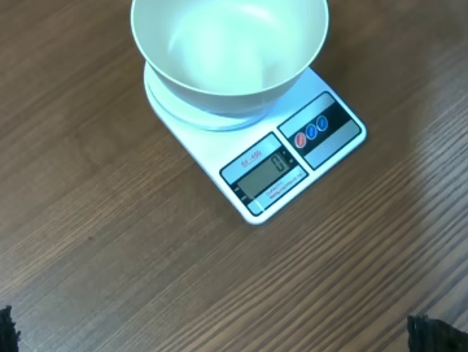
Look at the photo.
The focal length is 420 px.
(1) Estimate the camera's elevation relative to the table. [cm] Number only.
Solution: 38.8
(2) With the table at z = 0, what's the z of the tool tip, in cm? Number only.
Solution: 28.7
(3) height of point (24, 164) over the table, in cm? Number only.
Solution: 0.0
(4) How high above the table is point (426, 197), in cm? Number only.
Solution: 0.0
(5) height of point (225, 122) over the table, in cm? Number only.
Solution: 4.0
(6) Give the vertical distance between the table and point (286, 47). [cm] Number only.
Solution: 4.4
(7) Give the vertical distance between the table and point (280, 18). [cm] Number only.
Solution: 4.7
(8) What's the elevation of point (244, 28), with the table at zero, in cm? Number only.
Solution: 4.2
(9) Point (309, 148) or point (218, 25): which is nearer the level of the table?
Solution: point (309, 148)
